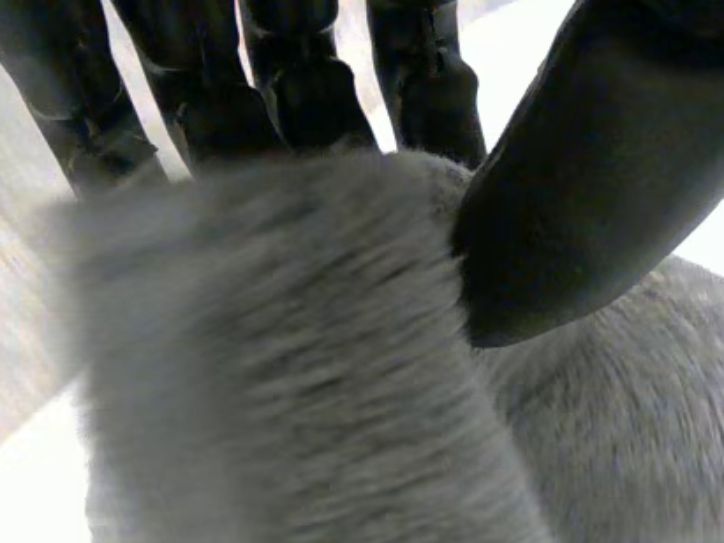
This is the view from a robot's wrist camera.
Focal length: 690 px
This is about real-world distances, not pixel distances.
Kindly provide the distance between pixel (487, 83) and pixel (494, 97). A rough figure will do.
2 inches.

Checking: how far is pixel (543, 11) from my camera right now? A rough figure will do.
32 inches.

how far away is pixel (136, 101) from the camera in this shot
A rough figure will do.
26 inches.

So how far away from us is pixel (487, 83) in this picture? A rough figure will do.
27 inches.

